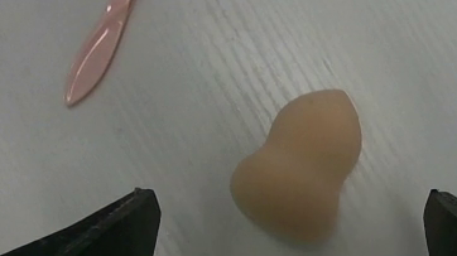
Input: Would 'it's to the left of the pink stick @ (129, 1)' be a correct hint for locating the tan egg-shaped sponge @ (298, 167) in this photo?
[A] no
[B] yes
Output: A
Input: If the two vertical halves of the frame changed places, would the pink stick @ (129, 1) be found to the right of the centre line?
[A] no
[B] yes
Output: B
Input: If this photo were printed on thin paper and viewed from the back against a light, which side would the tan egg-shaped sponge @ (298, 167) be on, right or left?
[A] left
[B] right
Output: A
